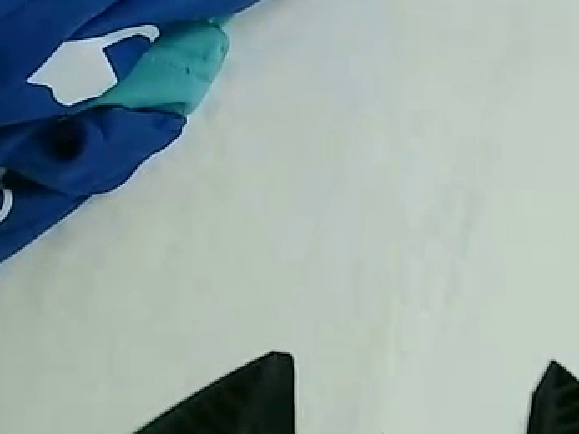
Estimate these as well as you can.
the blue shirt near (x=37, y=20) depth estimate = 22cm
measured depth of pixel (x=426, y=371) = 29cm
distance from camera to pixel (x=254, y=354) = 28cm
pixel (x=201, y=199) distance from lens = 29cm
